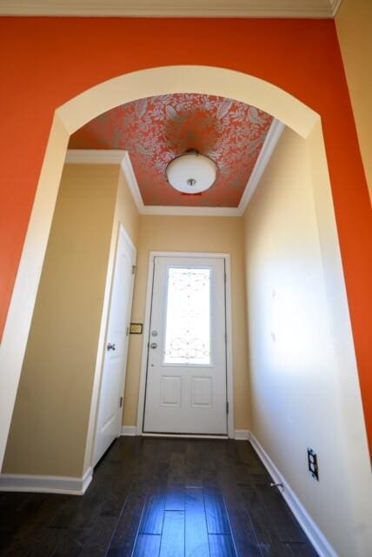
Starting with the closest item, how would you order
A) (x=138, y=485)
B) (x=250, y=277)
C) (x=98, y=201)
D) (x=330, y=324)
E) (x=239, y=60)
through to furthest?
(x=330, y=324) → (x=239, y=60) → (x=138, y=485) → (x=98, y=201) → (x=250, y=277)

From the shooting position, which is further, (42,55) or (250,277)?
(250,277)

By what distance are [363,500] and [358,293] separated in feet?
2.03

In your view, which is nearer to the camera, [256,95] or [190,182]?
[256,95]

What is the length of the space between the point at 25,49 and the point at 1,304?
1.22 m

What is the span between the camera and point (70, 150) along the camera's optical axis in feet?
6.93

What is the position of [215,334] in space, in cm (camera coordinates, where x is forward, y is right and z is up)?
(276, 34, -66)

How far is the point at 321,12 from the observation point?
114 cm

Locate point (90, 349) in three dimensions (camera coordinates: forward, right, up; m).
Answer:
(1.77, -0.72, -0.53)

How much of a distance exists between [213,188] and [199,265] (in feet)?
3.00

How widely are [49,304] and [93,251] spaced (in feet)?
1.74

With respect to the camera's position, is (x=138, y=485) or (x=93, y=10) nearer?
(x=93, y=10)

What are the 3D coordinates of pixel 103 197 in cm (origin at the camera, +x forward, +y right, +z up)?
(207, -72, 71)

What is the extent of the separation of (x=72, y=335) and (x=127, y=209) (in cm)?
138

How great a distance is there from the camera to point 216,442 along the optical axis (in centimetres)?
241

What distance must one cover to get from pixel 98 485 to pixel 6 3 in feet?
9.40

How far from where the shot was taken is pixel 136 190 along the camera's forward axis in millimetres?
2680

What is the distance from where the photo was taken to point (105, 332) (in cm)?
193

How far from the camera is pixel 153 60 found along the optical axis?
109cm

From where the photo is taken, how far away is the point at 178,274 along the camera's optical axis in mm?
2961

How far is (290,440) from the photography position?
1.55m

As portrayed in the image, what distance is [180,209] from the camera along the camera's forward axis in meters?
3.09

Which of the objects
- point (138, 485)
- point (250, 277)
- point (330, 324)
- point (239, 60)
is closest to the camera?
point (330, 324)
